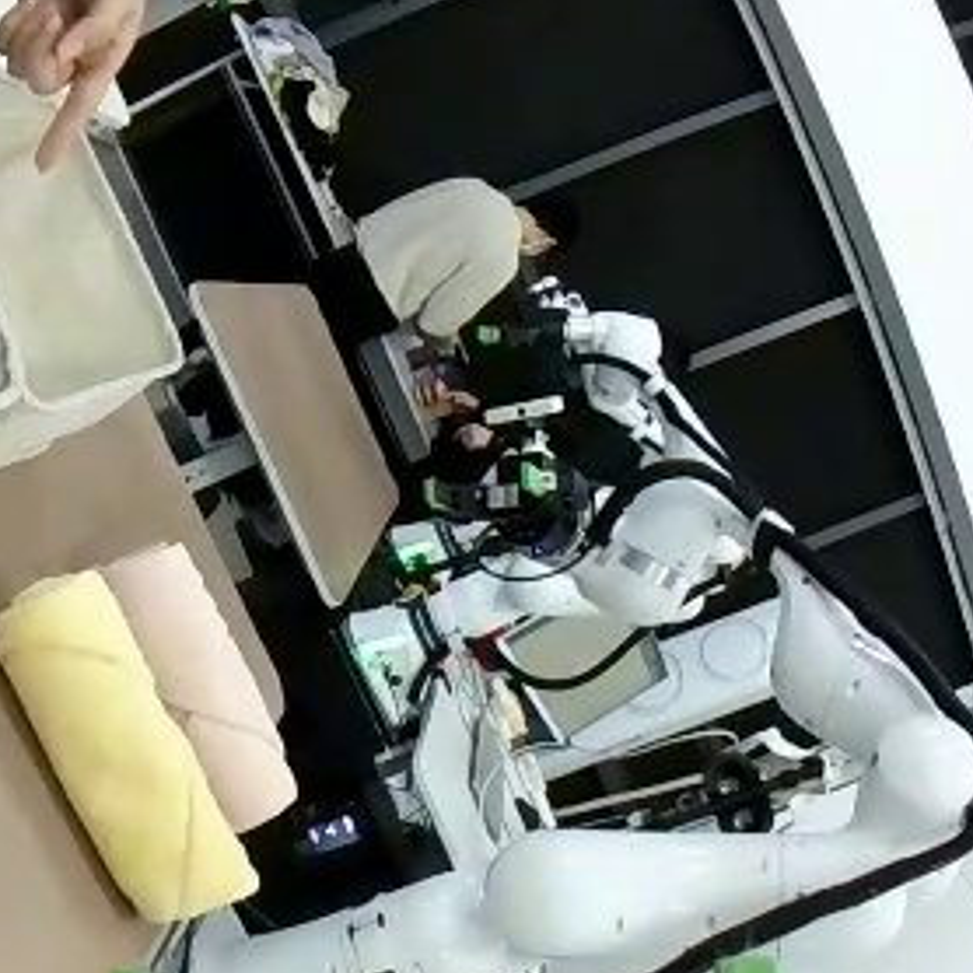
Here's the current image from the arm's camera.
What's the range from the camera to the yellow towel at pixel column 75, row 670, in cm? 70.0 cm or so.
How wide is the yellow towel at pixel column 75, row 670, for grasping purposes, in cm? It's about 7.4 cm across.
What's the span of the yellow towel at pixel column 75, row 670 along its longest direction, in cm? Roughly 21.4 cm.
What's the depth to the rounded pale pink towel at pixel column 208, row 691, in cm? Close to 87.6 cm.
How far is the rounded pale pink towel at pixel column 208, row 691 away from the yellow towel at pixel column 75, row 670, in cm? It comes to 18.2 cm.
